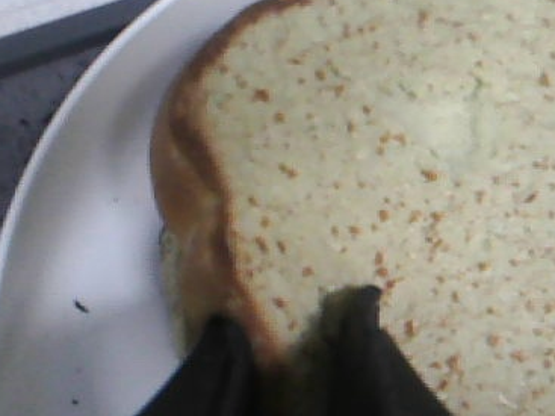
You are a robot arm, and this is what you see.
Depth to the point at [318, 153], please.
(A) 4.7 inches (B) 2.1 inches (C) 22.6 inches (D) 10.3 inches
(A)
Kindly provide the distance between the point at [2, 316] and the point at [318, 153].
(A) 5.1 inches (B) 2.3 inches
(B)
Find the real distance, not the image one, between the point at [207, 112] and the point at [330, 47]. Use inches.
1.0 inches.
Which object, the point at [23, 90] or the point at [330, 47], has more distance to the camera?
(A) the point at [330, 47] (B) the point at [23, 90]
(B)
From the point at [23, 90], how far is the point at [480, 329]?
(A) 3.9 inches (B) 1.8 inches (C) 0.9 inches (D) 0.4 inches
(A)
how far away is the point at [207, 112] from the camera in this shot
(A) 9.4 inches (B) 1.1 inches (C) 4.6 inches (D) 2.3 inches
(C)
